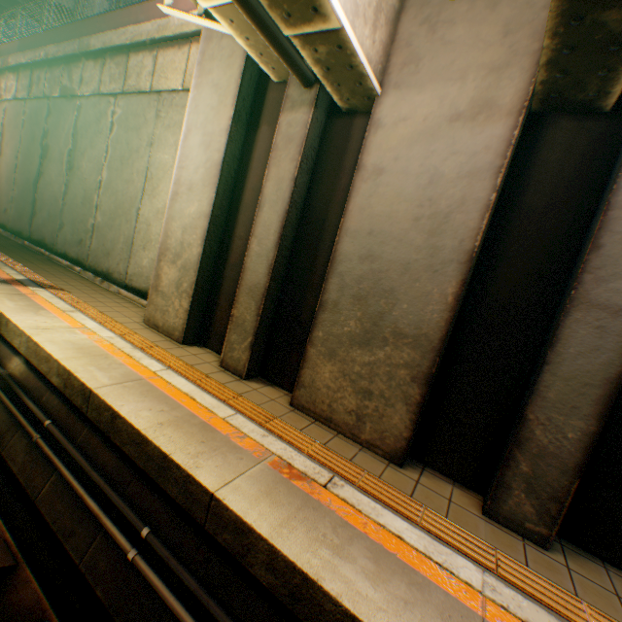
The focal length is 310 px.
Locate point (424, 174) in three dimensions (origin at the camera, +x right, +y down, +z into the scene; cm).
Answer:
(128, -155, 352)

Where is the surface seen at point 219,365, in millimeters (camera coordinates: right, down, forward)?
(-1494, 893, 5059)

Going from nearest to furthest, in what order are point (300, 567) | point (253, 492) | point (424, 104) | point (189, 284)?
point (300, 567), point (253, 492), point (424, 104), point (189, 284)

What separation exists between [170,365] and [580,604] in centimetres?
489

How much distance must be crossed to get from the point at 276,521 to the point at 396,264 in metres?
2.82

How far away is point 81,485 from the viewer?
3164mm

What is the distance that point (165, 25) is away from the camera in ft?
22.5

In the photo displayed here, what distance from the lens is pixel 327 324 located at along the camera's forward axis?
13.5 feet

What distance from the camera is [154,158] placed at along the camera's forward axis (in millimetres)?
7348

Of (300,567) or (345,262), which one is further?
(345,262)

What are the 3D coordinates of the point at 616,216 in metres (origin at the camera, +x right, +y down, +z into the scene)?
(2.66, -0.82, 2.71)

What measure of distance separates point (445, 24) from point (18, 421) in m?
6.96

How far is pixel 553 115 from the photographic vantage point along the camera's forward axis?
323 centimetres

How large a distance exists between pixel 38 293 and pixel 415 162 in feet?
23.5

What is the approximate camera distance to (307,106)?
4.28m

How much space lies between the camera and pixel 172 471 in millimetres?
2791

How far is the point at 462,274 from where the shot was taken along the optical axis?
3320mm

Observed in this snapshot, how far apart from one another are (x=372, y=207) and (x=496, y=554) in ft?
12.0

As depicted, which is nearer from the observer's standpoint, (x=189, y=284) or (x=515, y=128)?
(x=515, y=128)

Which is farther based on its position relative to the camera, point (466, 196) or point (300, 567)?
point (466, 196)

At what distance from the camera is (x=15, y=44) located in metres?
12.1

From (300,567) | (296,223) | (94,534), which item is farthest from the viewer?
(296,223)

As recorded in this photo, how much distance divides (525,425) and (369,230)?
2.63 meters
